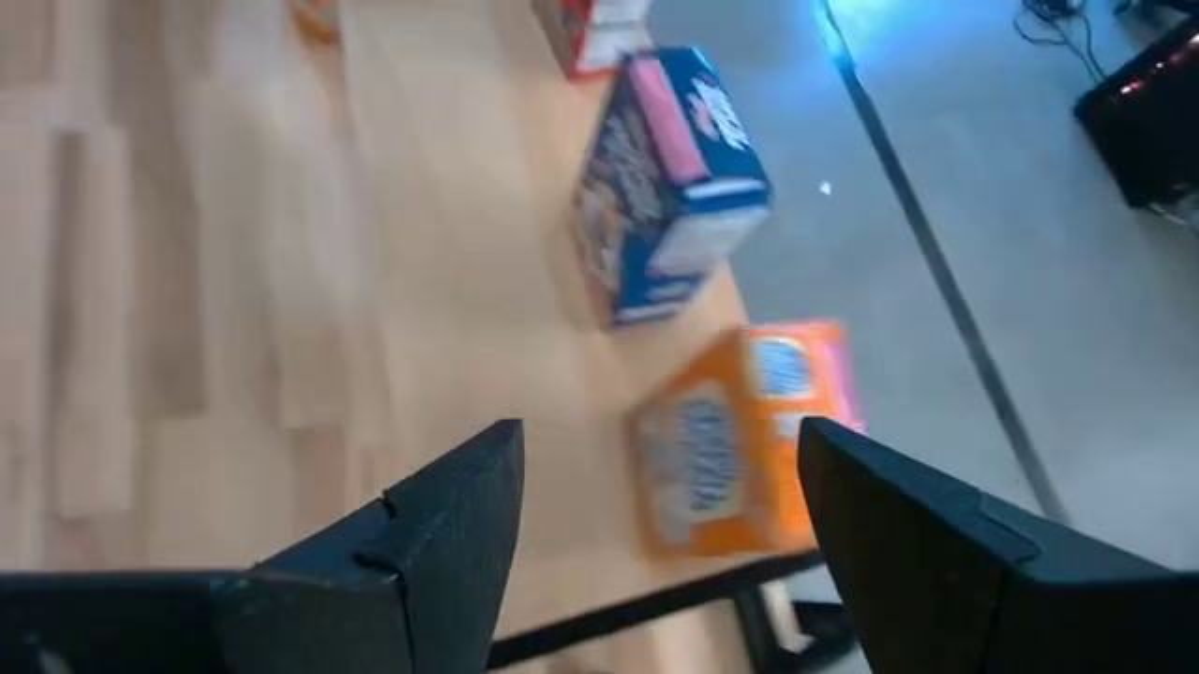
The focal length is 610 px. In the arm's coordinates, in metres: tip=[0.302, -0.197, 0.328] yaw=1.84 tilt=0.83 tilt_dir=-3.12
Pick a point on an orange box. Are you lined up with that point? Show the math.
Orange box: pixel (714, 424)
Spot straight below the gripper: (499, 571)
Offset right in the picture ~ 0.054 m
Offset up in the picture ~ 0.036 m
Picture right, in the arm's axes = (cos(yaw), sin(yaw)) = (cos(1.84), sin(1.84)) = (-0.266, 0.964)
Picture up, in the arm's axes = (-sin(yaw), cos(yaw)) = (-0.964, -0.266)
Move = offset right * picture right + offset up * picture up = 0.054 * (-0.266, 0.964) + 0.036 * (-0.964, -0.266) = (-0.049, 0.042) m
New position = tip + move = (0.302, -0.197) + (-0.049, 0.042) = (0.253, -0.155) m
Distance to move = sqrt((-0.049)**2 + 0.042**2) = 0.065 m
Lined up (within 0.02 m)? 0.065 >= 0.02, so no
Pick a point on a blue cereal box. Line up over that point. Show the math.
Blue cereal box: pixel (671, 199)
Spot straight below the gripper: (499, 571)
Offset right in the picture ~ 0.029 m
Offset up in the picture ~ 0.109 m
Picture right, in the arm's axes = (cos(yaw), sin(yaw)) = (cos(1.84), sin(1.84)) = (-0.266, 0.964)
Picture up, in the arm's axes = (-sin(yaw), cos(yaw)) = (-0.964, -0.266)
Move = offset right * picture right + offset up * picture up = 0.029 * (-0.266, 0.964) + 0.109 * (-0.964, -0.266) = (-0.113, -0.001) m
New position = tip + move = (0.302, -0.197) + (-0.113, -0.001) = (0.189, -0.198) m
Distance to move = sqrt((-0.113)**2 + (-0.001)**2) = 0.113 m
Lined up before the move (within 0.02 m)? 0.113 >= 0.02, so no
